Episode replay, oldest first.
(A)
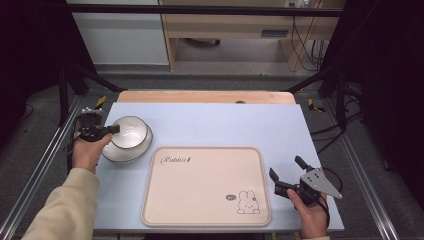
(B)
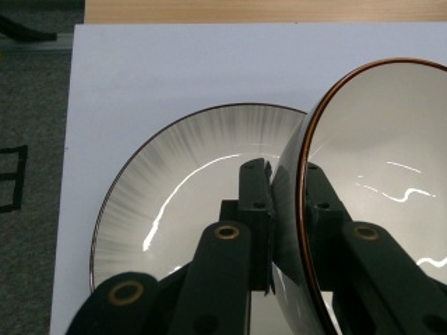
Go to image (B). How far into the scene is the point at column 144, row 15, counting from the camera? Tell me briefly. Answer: 314 millimeters or so.
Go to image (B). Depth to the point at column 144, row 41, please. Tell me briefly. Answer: It's roughly 266 millimeters from the lens.
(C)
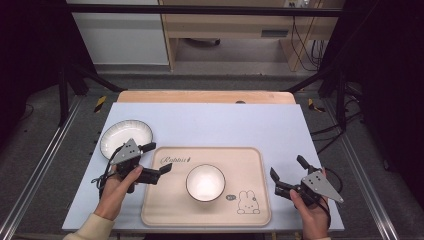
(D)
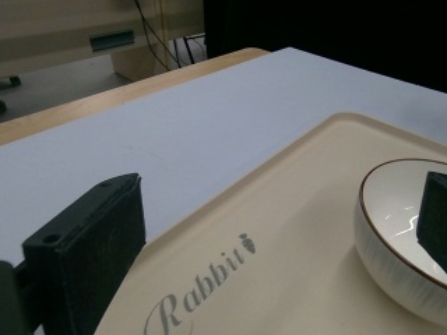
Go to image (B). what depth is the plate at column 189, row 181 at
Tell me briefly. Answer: About 202 millimeters.
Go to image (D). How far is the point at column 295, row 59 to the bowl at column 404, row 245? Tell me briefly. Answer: ~460 millimeters
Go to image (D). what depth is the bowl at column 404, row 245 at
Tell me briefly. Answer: Its depth is about 209 millimeters.
